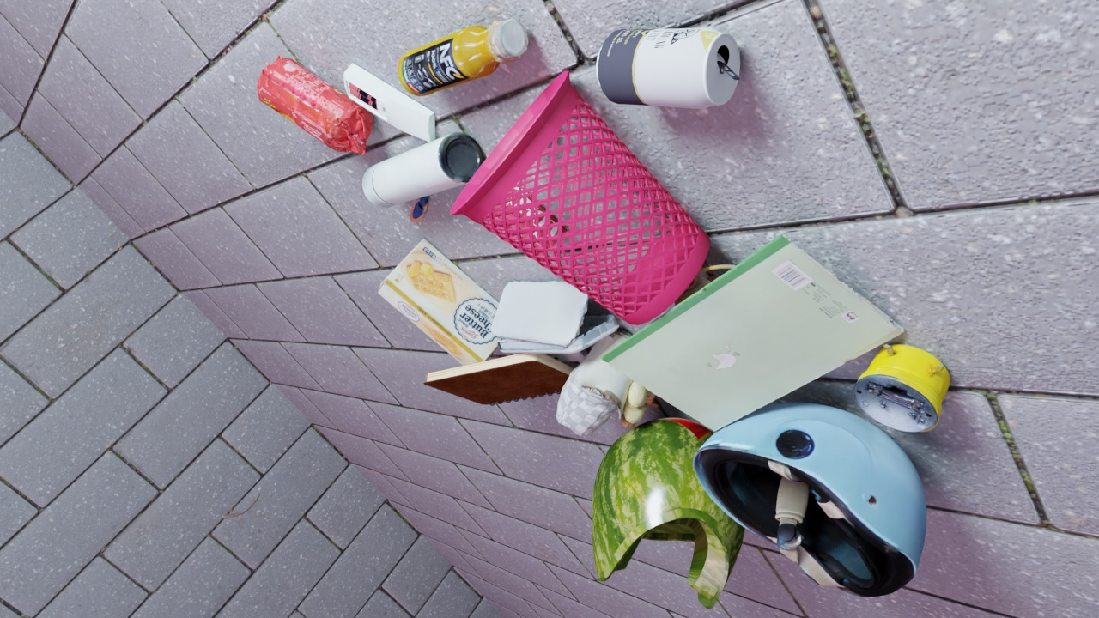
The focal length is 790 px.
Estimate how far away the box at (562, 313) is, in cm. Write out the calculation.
Opposite edges: (490, 325), (618, 325)
True size ≈ 18.2 cm
Size in the image = 618 - 490 = 128 px
Distance from the camera = focal length · true size / size in the image = 790 · 18.2 / 128 = 112.3 cm
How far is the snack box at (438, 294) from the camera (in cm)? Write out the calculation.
Opposite edges: (399, 263), (497, 348)
True size ≈ 21.0 cm
Size in the image = √((497 - 399)² + (348 - 263)²) = 130 px
Distance from the camera = focal length · true size / size in the image = 790 · 21.0 / 130 = 127.6 cm
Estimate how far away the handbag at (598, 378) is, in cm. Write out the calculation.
Opposite edges: (558, 423), (646, 389)
True size ≈ 13.5 cm
Size in the image = √((646 - 558)² + (423 - 389)²) = 94 px
Distance from the camera = focal length · true size / size in the image = 790 · 13.5 / 94 = 113.5 cm
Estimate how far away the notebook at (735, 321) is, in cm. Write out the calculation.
Opposite edges: (604, 359), (901, 329)
True size ≈ 31.2 cm
Size in the image = √((901 - 604)² + (359 - 329)²) = 299 px
Distance from the camera = focal length · true size / size in the image = 790 · 31.2 / 299 = 82.4 cm
